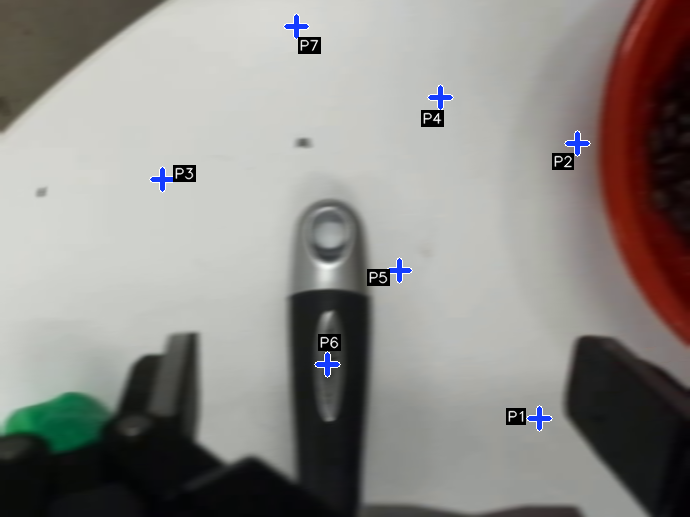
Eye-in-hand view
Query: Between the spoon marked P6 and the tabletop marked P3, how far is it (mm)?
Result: ~93 millimetres
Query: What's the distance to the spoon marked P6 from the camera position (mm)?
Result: ~231 millimetres
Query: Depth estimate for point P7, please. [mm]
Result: ~243 millimetres
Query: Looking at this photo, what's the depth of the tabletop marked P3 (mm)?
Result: ~250 millimetres
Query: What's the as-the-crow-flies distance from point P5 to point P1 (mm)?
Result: ~76 millimetres
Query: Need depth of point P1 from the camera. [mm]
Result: ~262 millimetres
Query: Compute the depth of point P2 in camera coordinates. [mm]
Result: ~249 millimetres
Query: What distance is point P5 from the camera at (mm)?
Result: ~255 millimetres
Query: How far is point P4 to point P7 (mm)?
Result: ~56 millimetres
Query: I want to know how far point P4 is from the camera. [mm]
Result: ~247 millimetres
